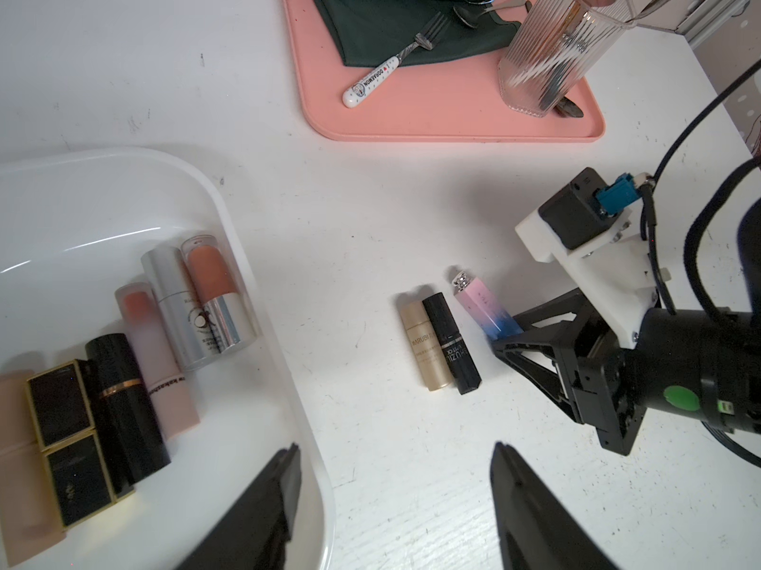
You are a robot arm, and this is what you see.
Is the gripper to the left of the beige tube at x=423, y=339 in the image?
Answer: Yes.
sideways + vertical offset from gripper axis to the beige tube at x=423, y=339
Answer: It's 0.020 metres right and 0.063 metres down.
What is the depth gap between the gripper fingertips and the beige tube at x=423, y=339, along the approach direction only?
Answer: The beige tube at x=423, y=339 is 0.139 metres ahead.
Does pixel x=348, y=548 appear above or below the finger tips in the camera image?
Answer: In the camera image, pixel x=348, y=548 is below the finger tips.
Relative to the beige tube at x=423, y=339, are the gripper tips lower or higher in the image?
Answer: In the image, the gripper tips appear lower than the beige tube at x=423, y=339.
